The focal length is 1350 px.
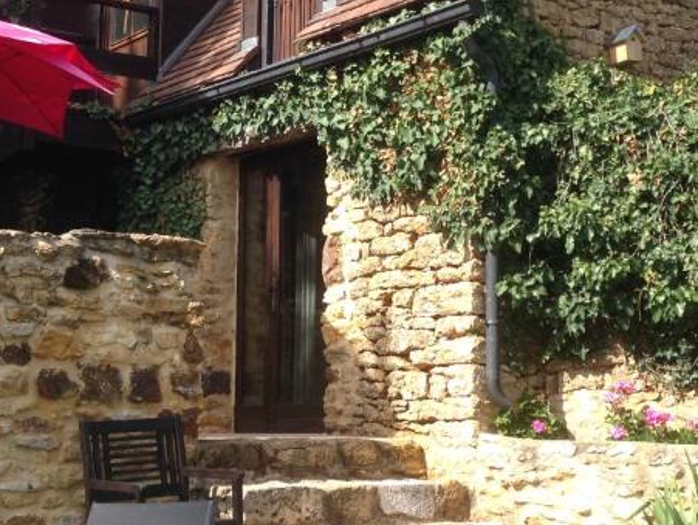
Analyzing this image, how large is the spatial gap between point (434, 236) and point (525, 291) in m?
0.84

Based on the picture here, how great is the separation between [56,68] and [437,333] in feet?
10.2

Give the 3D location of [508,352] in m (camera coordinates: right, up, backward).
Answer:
(1.08, -0.61, -9.19)

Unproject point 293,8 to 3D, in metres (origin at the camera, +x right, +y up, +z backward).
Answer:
(-0.46, 2.11, -11.12)

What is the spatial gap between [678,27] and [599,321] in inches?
114

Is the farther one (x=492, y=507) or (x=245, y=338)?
(x=245, y=338)

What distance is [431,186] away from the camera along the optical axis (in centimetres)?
947

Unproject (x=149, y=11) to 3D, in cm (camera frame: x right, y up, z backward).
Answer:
(-189, 238, -1271)

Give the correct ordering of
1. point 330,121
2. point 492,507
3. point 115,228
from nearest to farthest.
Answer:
point 492,507 < point 330,121 < point 115,228

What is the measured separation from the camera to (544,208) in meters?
8.99

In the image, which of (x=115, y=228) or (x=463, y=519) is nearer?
(x=463, y=519)

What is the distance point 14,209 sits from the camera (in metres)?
12.8

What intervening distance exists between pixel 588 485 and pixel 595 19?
3863 millimetres

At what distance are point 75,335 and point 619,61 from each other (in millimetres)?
4911

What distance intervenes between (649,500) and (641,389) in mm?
1694

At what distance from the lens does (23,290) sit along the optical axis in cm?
687

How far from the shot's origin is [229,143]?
11.3 metres

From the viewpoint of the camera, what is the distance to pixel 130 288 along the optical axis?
23.7ft

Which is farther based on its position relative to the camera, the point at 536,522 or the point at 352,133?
the point at 352,133

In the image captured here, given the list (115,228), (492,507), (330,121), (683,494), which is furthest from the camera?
(115,228)

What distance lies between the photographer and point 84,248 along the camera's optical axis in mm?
7089

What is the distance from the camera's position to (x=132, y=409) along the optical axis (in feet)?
23.6

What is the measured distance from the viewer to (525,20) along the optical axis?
31.3 feet
